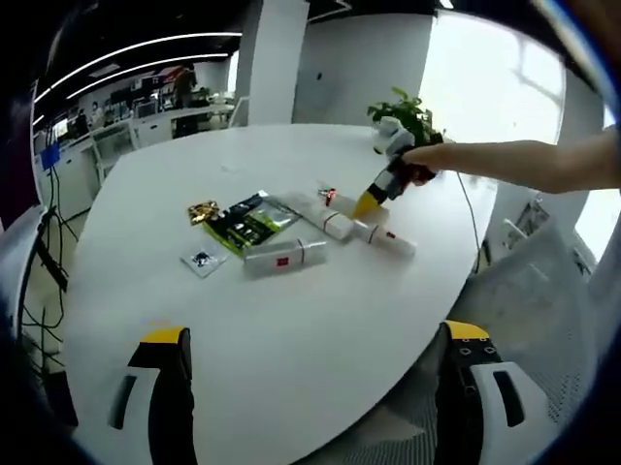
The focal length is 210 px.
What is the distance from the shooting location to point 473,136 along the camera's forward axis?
5.225 feet

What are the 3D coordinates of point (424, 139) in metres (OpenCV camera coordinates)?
(0.544, -0.460, 0.841)

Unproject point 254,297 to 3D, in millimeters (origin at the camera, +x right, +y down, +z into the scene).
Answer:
(-76, 83, 243)

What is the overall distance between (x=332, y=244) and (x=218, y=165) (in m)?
0.438

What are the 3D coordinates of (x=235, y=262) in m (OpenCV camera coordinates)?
(-0.117, 0.043, 0.283)

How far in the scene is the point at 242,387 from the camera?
0.153 m

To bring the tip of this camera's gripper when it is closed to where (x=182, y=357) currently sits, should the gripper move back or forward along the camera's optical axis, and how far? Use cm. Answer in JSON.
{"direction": "back", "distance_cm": 5.7}

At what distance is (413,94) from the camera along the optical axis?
1903 millimetres

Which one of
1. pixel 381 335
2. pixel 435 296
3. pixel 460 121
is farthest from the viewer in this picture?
pixel 460 121

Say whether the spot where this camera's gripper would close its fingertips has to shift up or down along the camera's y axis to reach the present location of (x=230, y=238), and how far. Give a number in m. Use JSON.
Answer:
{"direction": "up", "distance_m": 0.040}

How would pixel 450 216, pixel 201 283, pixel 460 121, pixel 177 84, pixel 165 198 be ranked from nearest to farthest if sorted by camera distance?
pixel 201 283 → pixel 165 198 → pixel 450 216 → pixel 460 121 → pixel 177 84

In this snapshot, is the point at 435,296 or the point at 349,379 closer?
the point at 349,379

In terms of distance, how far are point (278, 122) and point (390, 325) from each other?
312.6cm

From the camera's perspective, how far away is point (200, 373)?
153 mm

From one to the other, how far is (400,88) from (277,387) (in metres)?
2.928

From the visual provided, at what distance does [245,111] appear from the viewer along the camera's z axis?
2.322 metres

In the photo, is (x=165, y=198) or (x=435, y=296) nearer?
(x=435, y=296)

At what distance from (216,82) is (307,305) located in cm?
482.9

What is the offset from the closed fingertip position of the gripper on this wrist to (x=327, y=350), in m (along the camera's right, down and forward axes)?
(0.017, 0.081, 0.078)

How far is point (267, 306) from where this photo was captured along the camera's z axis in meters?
0.236

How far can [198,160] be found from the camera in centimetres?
56.9

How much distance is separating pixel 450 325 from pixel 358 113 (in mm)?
3116

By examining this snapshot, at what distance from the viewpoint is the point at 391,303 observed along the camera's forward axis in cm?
26.2

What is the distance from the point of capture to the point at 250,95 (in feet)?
7.213

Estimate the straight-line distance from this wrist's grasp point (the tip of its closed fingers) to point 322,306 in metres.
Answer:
0.132

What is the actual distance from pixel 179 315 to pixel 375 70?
314.1 centimetres
